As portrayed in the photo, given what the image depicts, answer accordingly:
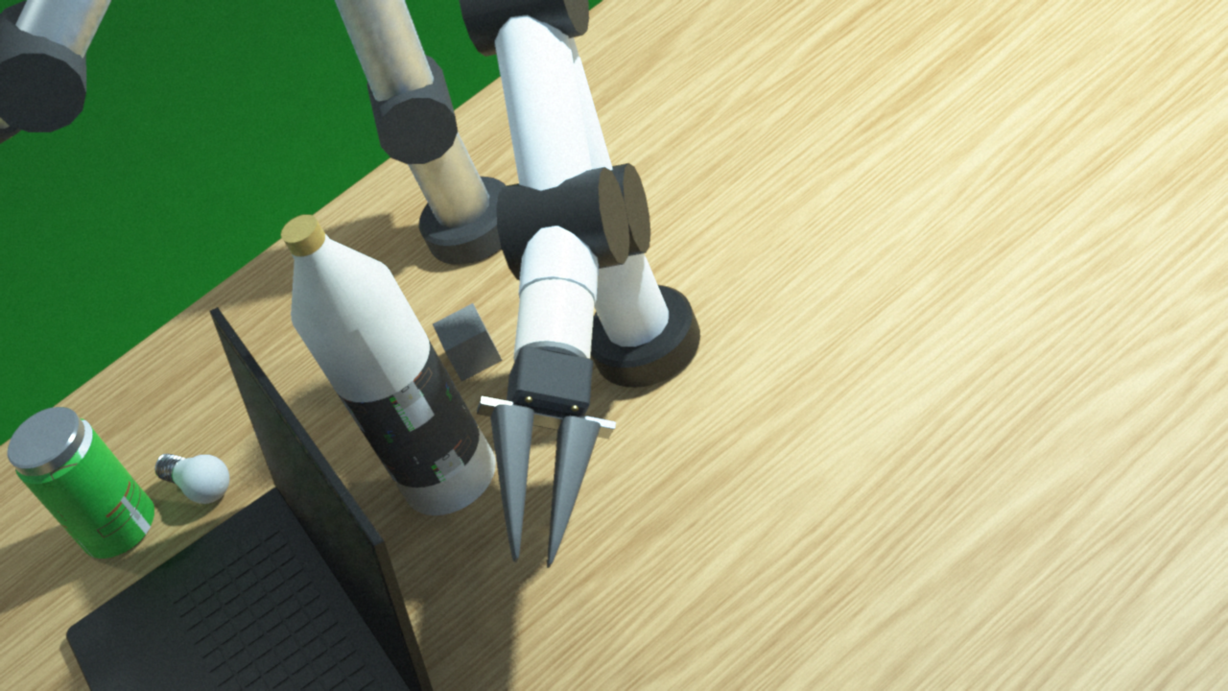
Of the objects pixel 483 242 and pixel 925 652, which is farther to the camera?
pixel 483 242

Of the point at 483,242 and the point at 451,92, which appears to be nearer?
the point at 483,242

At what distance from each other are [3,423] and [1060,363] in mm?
2235

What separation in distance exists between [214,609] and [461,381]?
306 mm

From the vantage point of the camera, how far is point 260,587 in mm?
1507

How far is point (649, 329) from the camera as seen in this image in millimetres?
1523

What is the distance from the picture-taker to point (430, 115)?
1.613m

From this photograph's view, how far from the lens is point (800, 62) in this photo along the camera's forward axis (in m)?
1.787

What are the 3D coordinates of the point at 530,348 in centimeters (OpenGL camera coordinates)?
(-6.1, -0.2, -125.5)

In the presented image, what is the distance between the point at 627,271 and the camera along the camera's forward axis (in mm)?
1475

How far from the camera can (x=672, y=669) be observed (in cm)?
133.3

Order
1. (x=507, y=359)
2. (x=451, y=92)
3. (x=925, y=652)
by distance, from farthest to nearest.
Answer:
(x=451, y=92) > (x=507, y=359) > (x=925, y=652)

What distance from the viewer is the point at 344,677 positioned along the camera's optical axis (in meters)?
1.412

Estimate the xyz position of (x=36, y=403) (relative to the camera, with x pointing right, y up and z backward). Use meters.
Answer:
(-1.036, -0.104, -3.115)

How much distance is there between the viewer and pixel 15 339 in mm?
3267

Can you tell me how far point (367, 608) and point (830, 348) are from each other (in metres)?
0.453

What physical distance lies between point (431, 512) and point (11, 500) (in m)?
0.474
